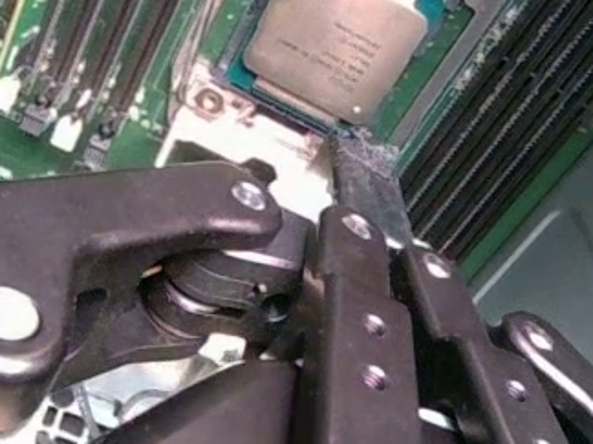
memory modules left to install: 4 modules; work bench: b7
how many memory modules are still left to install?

there are 4 modules left to install.

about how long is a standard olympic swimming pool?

it's 50 metres long.

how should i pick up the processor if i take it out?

gently, by its edges

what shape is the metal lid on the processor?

it's roughly square with rounded corners.

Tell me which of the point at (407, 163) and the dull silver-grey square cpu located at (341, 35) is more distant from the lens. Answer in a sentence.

I'd go with the point at (407, 163).

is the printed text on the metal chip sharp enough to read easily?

no, the lettering is too blurry to read easily.

